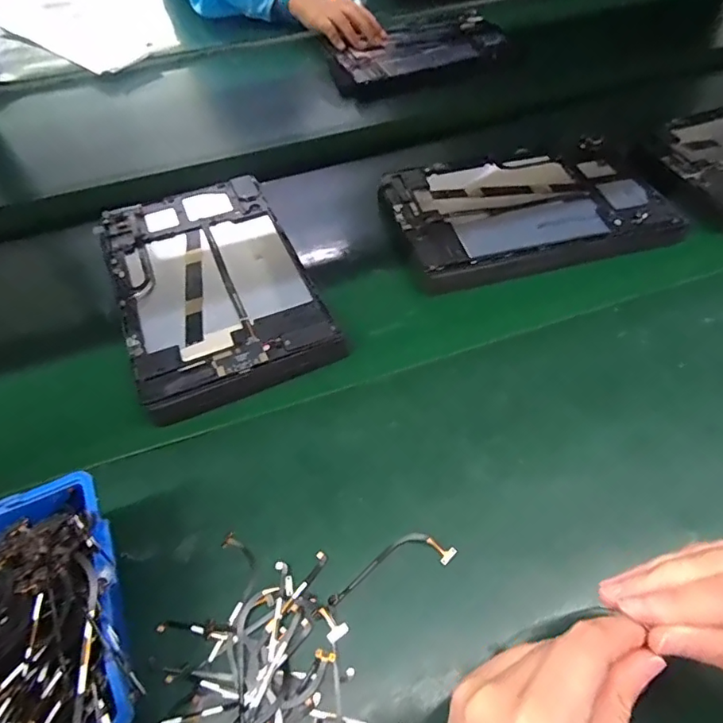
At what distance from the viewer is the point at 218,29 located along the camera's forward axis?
0.881m

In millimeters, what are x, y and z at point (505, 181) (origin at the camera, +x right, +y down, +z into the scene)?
(142, -178, 512)

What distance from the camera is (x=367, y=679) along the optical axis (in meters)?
0.278

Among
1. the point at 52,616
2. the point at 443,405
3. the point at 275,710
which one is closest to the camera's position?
the point at 52,616

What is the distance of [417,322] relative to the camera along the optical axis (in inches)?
16.96

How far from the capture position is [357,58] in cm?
71.7

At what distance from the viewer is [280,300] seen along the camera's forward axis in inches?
16.59

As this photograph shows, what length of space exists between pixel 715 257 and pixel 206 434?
46.1 centimetres

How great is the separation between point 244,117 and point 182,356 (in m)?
0.473

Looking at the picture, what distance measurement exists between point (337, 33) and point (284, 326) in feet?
1.783

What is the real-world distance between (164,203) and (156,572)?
0.352 meters

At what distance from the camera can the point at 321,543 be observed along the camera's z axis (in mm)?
322

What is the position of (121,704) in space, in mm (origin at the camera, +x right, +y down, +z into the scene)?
(-107, 152, 231)

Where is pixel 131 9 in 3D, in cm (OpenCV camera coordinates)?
(-47.2, -72.1, 106.4)

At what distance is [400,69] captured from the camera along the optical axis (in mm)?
703

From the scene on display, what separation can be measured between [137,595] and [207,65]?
0.728 m

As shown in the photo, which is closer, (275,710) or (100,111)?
(275,710)

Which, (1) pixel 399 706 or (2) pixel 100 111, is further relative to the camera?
(2) pixel 100 111

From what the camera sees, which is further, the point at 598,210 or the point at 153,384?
the point at 598,210

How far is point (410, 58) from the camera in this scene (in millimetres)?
722

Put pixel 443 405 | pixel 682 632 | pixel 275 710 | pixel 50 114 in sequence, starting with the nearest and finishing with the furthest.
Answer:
pixel 682 632
pixel 275 710
pixel 443 405
pixel 50 114

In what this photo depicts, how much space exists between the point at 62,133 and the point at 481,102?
593 mm

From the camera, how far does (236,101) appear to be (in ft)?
2.416
